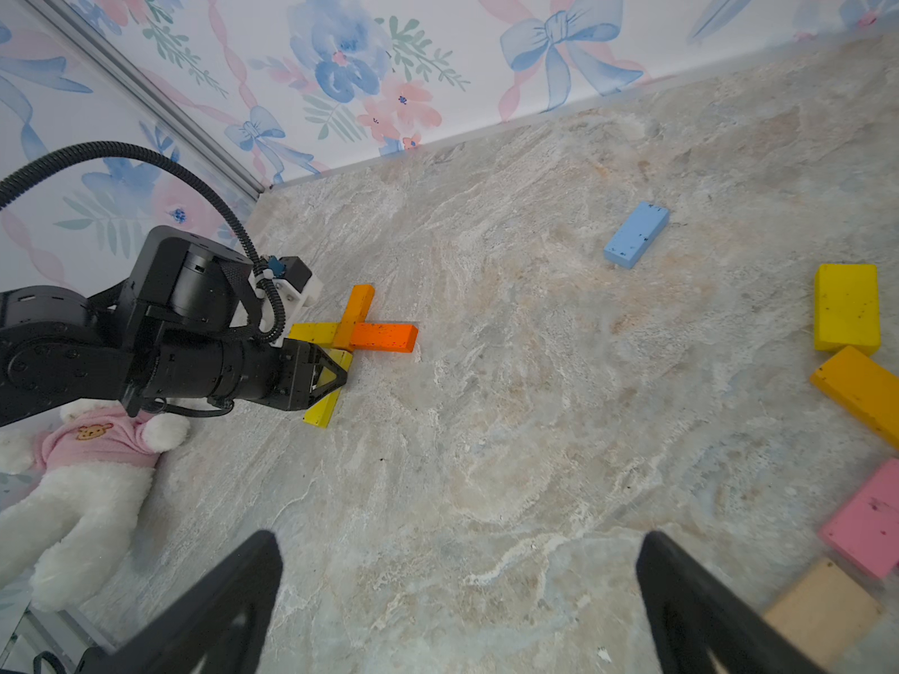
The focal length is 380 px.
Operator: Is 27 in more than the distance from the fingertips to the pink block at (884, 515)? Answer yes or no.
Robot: yes
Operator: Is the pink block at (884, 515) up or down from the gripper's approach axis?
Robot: down
